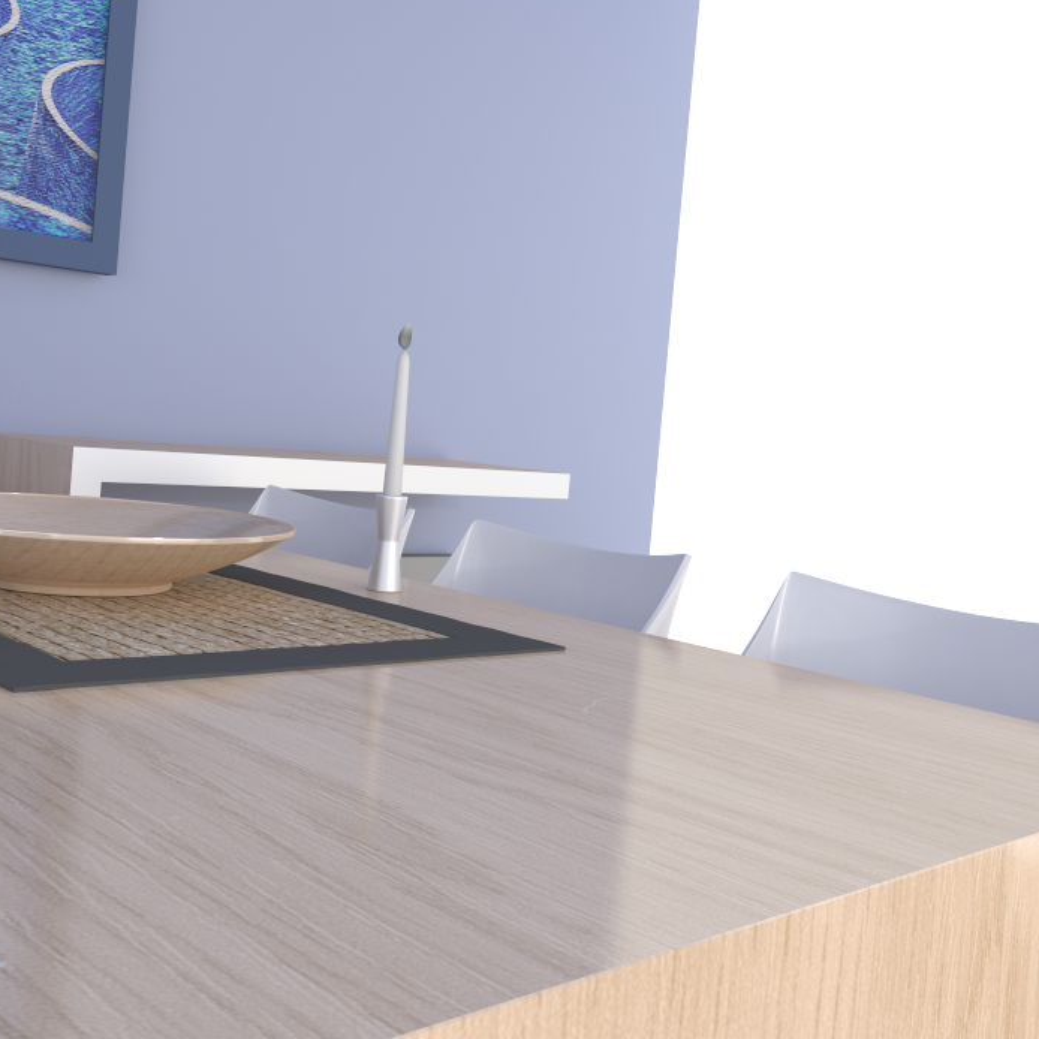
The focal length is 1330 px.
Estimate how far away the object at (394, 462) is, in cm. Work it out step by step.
Edges: (404, 326), (384, 592)
Real span ≈ 34.5 cm
Apparent span = √((404 - 384)² + (592 - 326)²) = 267 px
Distance from the camera = focal length × real span / apparent span = 1330 × 34.5 / 267 = 171.9 cm
